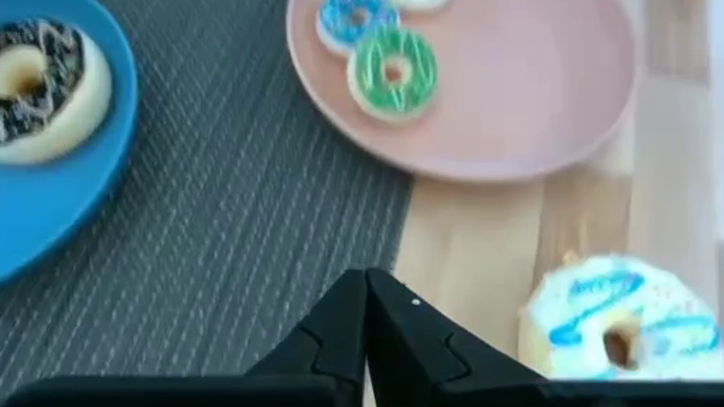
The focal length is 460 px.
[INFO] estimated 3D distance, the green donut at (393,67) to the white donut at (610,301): 5.7 inches
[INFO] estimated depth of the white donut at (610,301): 7.3 inches
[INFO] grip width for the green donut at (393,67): 1.8 inches
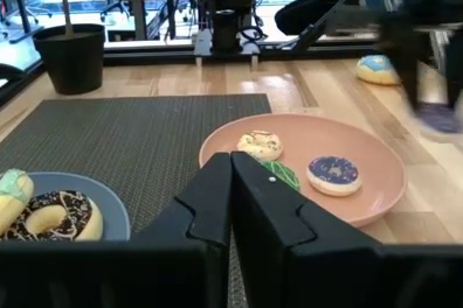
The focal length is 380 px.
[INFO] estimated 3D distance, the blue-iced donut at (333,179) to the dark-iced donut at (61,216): 9.0 inches
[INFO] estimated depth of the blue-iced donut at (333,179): 13.2 inches
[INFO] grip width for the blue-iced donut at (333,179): 1.7 inches
